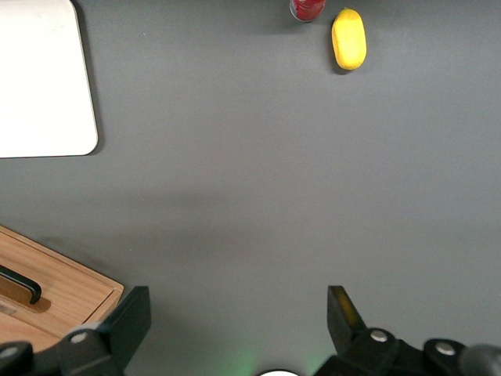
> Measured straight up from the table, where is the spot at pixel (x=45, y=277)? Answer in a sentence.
It's 6 centimeters up.
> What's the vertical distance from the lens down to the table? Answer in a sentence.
The camera is at 54 centimeters.
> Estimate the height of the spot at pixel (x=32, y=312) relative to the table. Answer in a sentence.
It's 13 centimeters up.
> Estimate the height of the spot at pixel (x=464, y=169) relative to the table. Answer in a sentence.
It's 0 centimeters up.
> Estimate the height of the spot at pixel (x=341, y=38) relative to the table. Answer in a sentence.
It's 4 centimeters up.
